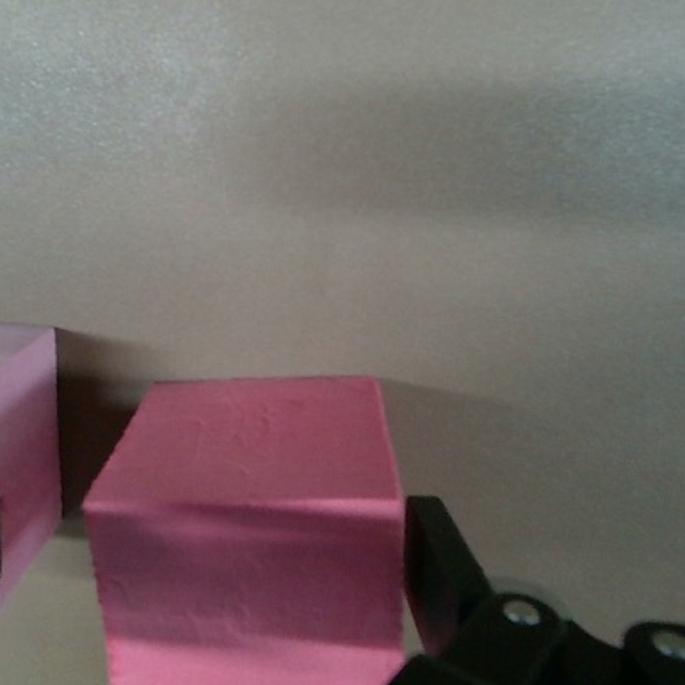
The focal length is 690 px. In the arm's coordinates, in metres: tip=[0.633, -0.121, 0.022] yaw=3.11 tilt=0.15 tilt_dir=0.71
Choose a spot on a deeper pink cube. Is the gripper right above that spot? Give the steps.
Deeper pink cube: pixel (251, 513)
Going straight down, the gripper lands at: (202, 531)
Offset right in the image ≈ 0.016 m
Offset up in the image ≈ 0.025 m
Image right, in the arm's axes = (cos(yaw), sin(yaw)) = (cos(3.11), sin(3.11)) = (-1.000, 0.032)
Image up, in the arm's axes = (-sin(yaw), cos(yaw)) = (-0.032, -1.000)
Move = offset right × image right + offset up × image up = 0.016 × (-1.000, 0.032) + 0.025 × (-0.032, -1.000) = (-0.017, -0.024) m
Target = tip + move = (0.633, -0.121) + (-0.017, -0.024) = (0.616, -0.145) m
Length of the move = √((-0.017)² + (-0.024)²) = 0.029 m
Lined up (within 0.02 m)? 0.029 ≥ 0.02, so no
